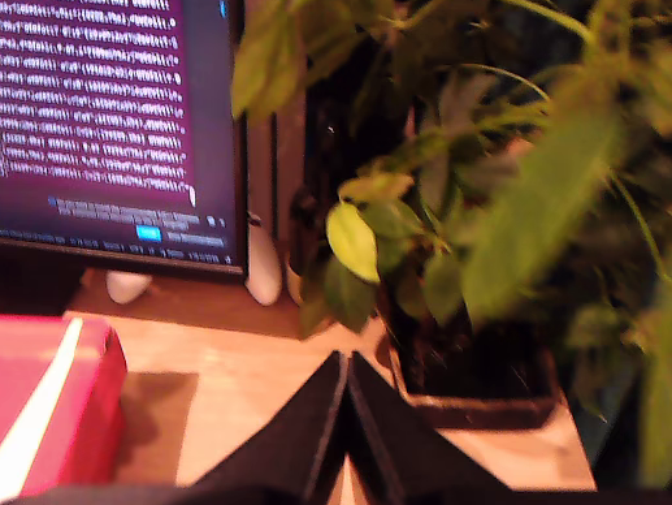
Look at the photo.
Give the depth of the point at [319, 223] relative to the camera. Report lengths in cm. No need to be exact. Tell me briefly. Maybe 49 cm.
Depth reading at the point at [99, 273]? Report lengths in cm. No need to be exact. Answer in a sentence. It's roughly 58 cm from the lens.
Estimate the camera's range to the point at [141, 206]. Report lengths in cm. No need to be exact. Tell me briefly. 40 cm.
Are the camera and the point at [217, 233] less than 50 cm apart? Yes
